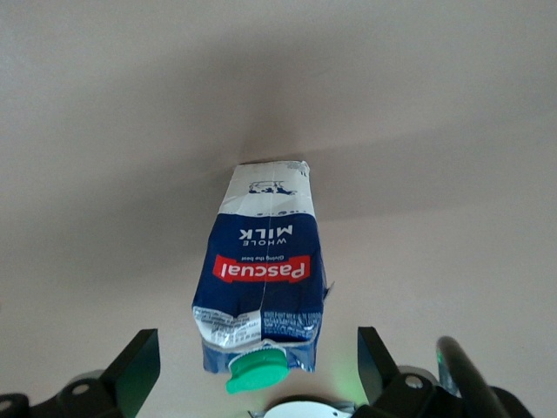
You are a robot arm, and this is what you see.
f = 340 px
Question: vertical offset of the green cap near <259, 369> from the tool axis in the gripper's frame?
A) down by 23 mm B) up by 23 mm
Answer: A) down by 23 mm

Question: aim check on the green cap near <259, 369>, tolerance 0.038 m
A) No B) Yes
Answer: B) Yes

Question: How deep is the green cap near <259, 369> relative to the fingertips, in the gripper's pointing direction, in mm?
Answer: 6 mm

